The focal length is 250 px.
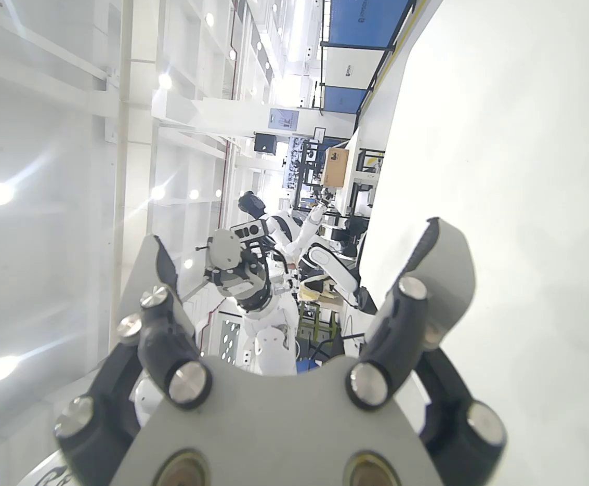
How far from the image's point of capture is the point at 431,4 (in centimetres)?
191.1

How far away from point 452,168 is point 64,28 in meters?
5.364

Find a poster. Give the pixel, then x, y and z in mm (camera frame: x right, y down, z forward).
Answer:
[280, 118], at (-259, -2752, 4936)

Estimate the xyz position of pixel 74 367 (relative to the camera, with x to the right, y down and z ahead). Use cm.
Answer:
(-401.3, 225.4, 430.3)

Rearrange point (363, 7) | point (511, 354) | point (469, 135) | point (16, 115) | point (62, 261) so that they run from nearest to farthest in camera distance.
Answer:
point (511, 354) → point (469, 135) → point (363, 7) → point (16, 115) → point (62, 261)

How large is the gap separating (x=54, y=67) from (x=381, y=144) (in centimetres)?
471.6

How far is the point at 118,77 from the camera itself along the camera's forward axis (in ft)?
12.998

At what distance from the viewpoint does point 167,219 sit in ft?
16.781

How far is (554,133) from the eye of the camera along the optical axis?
0.552ft

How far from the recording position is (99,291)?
4.487 m

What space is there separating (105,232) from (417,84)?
17.984ft

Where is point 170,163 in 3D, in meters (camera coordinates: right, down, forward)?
(-2.667, -1.733, 4.873)

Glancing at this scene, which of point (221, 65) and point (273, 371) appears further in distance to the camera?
point (221, 65)

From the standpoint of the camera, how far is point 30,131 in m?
2.849

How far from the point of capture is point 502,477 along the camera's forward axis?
0.588ft

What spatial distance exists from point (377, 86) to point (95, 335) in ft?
22.075

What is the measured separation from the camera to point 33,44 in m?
2.720

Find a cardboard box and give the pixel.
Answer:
[337, 159]

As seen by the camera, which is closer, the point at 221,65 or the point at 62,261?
the point at 62,261
